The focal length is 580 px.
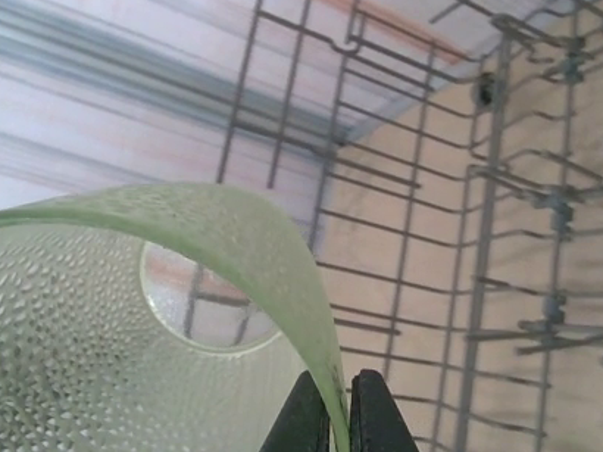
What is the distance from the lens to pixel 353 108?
0.79 metres

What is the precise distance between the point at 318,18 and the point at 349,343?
0.37 metres

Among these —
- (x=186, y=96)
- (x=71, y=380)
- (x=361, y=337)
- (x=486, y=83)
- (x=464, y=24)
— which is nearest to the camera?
(x=71, y=380)

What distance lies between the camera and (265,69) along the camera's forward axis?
0.76 meters

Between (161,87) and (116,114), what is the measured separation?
0.07 meters

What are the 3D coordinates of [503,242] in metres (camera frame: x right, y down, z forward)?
(0.169, 0.013, 0.475)

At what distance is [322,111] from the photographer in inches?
33.18

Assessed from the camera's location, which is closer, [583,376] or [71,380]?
[71,380]

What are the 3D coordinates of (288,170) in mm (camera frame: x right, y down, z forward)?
(-18, -85, 878)

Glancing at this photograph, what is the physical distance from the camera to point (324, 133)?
0.88 meters

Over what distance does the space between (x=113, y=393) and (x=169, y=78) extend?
2.312 feet

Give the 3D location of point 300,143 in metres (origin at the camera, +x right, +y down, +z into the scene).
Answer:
(0.000, -0.125, 0.876)

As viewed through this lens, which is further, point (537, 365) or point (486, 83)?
point (486, 83)

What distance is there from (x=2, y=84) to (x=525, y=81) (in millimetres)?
628

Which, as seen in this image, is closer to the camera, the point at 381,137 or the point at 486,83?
the point at 486,83

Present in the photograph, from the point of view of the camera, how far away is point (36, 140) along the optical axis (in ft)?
2.46

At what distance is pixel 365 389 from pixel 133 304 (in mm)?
100

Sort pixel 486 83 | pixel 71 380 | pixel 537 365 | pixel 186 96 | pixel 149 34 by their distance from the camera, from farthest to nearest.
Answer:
pixel 186 96 → pixel 149 34 → pixel 486 83 → pixel 537 365 → pixel 71 380

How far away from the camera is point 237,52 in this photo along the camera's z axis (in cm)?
73.6

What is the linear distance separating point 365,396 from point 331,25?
60.9 cm

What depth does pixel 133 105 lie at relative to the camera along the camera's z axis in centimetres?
80.2

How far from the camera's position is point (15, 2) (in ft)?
2.33

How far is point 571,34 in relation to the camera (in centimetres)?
42.9
